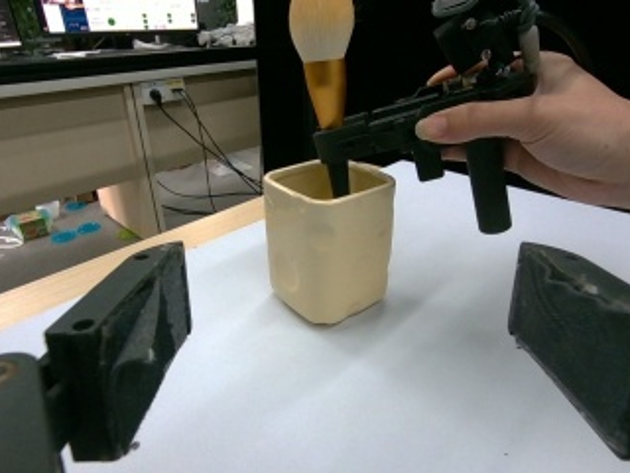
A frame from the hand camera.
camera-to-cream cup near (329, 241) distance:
30.0 centimeters
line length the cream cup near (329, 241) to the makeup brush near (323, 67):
11.8 centimeters
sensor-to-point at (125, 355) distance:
7.1 centimeters
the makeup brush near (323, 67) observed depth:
29.0 centimeters
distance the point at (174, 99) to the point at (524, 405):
158.2 centimeters
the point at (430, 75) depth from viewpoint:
114.9 centimeters
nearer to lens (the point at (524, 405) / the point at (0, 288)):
the point at (524, 405)
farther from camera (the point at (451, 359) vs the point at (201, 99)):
the point at (201, 99)
